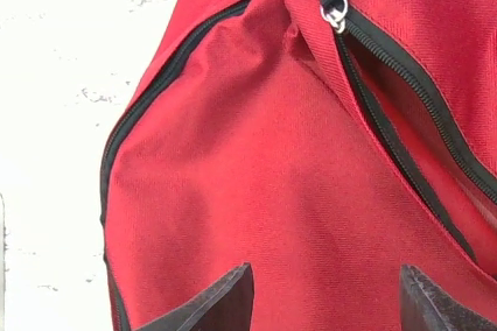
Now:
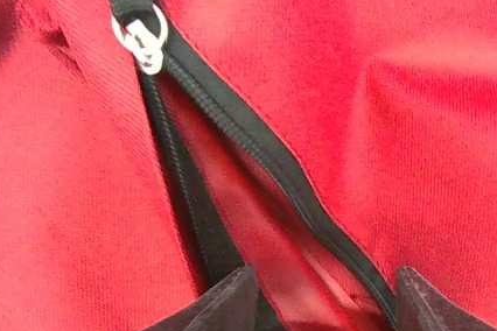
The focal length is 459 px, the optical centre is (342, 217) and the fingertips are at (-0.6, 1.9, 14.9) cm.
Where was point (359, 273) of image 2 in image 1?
out of view
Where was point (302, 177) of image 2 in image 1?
[436, 97]
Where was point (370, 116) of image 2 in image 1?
[496, 66]
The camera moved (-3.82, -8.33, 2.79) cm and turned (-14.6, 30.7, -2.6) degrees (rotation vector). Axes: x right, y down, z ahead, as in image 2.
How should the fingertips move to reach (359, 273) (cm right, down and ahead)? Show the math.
Match in image 1: out of view, so can't triangulate
Depth: about 16.4 cm
Right of the camera = (x - centre x) * depth / focal length = (359 - 342) * 16.4 / 459 = 0.6 cm
Down from the camera = (y - centre y) * depth / focal length = (273 - 217) * 16.4 / 459 = 2.0 cm
From the fingertips = (right, down, depth) - fingertips = (0.6, 2.0, 16.4) - (-0.6, 1.9, 14.9) = (1.2, 0.1, 1.5) cm
Would closing now pinch that exact spot? maybe
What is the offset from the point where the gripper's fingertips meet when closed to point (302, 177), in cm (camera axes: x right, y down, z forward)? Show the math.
Match in image 1: (436, 97)
Lens distortion: small
With the camera's turn undone = (436, 97) rotated by (14.6, -30.7, 2.6) degrees = (187, -51)
Disparity in y = -51 - 177 = -228 px
Pixels from centre = -51 - 217 = -268 px
Depth = (focal length * move down - pixels from centre * move ahead) / disparity = (459 * (-8.33) - (-268) * 2.79) / (-228) = (-3823.47 - (-747.72)) / (-228) = -3075.75 / (-228) = 13.5 cm
Right of the camera = (x - centre x) * depth / focal length = (302 - 342) * 13.5 / 459 = -1.2 cm
Down from the camera = (y - centre y) * depth / focal length = (177 - 217) * 13.5 / 459 = -1.2 cm
From the fingertips = (right, down, depth) - fingertips = (-1.2, -1.2, 13.5) - (-0.6, 1.9, 14.9) = (-0.6, -3.1, -1.4) cm
Would closing now pinch that exact spot? no
